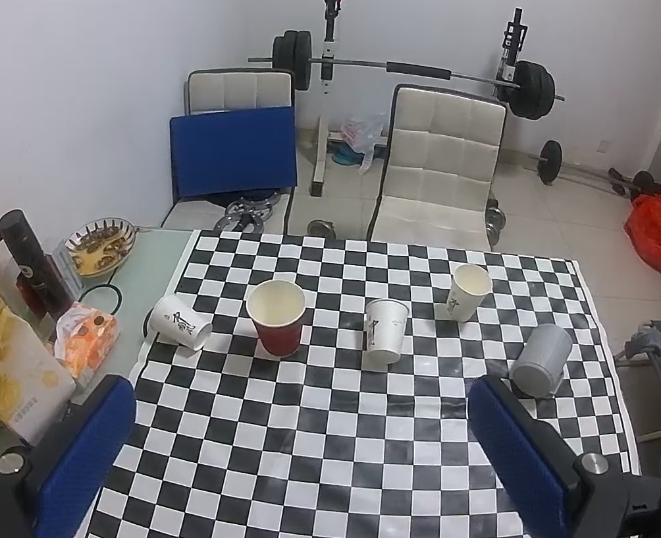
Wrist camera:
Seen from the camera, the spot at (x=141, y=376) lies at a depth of 0.609 meters.
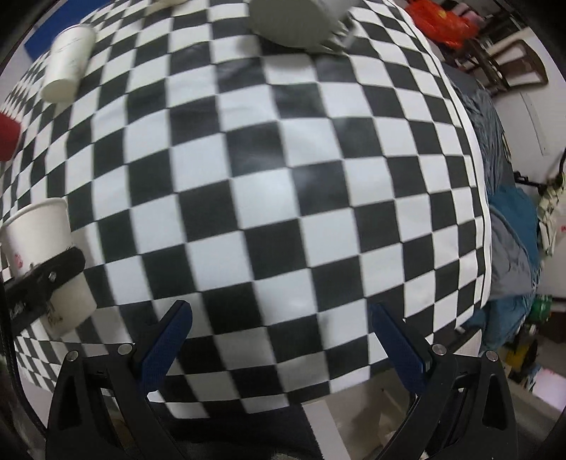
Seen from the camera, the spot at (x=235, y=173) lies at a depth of 0.157 meters.
